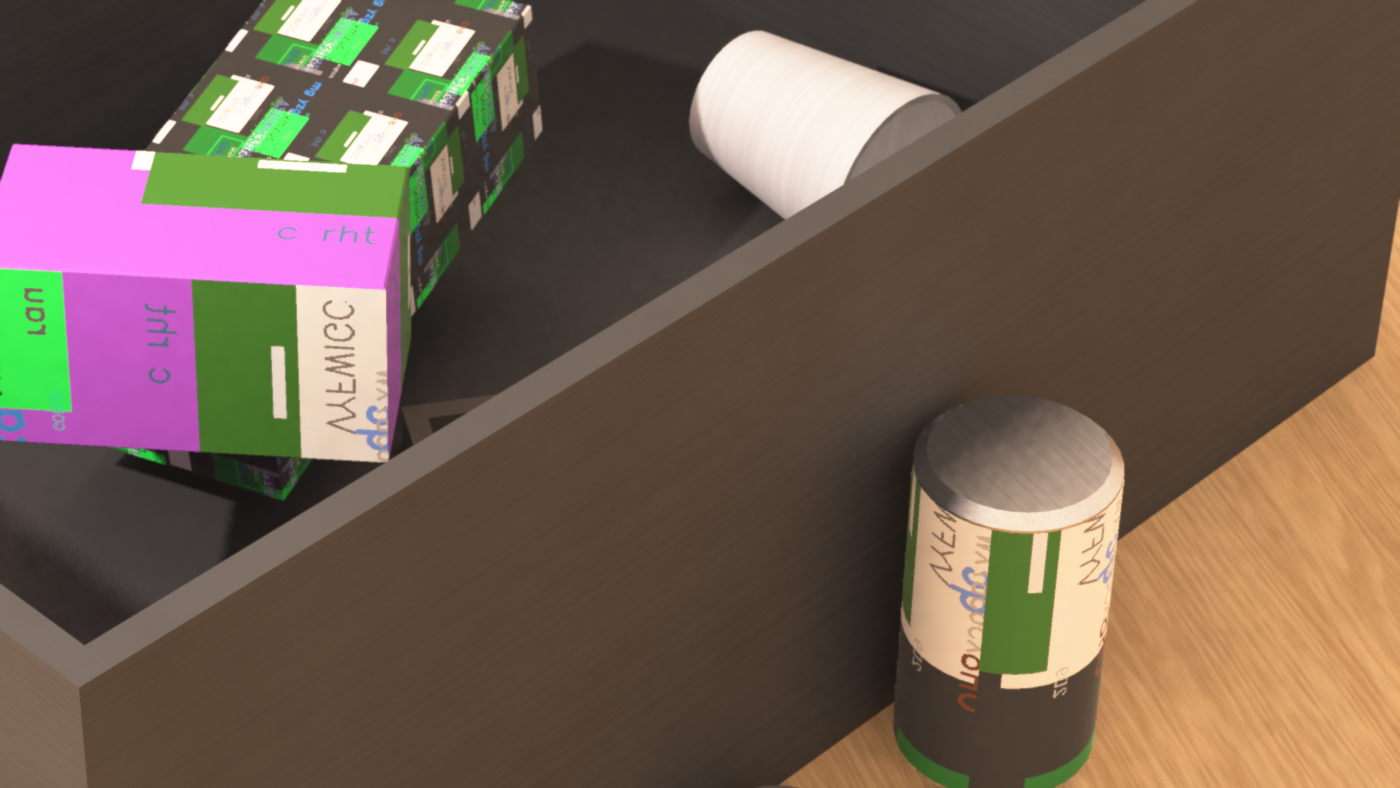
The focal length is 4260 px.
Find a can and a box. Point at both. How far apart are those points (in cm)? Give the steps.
Can: at (1006, 593), depth: about 132.1 cm
Box: at (203, 302), depth: about 132.4 cm
Difference in the image plane: about 26.5 cm
Depth difference = 132.4 - 132.1 = 0.3 cm
Straight-line distance = sqrt(difference in the image plane^2 + depth difference^2) = sqrt(26.5^2 + 0.3^2) = 26.5 cm
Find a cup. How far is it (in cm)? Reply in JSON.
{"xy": [804, 118], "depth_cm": 156.8}
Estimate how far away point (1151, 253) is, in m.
1.41
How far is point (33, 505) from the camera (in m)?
1.48
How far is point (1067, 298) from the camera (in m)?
1.38
